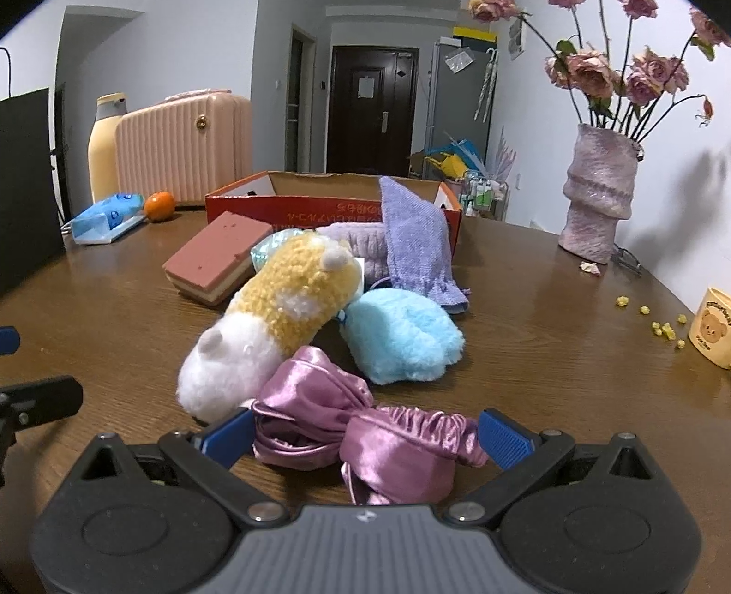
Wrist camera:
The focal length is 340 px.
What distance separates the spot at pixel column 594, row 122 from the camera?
~431 millimeters
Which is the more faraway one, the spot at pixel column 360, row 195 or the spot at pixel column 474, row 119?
the spot at pixel column 474, row 119
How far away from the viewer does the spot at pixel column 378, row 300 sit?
~239 millimeters
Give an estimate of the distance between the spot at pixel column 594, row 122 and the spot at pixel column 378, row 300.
~522 millimeters
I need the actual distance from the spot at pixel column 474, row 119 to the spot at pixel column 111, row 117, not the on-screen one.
~2814 millimeters
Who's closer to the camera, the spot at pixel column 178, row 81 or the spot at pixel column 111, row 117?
the spot at pixel column 111, row 117
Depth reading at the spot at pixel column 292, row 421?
~146 millimeters
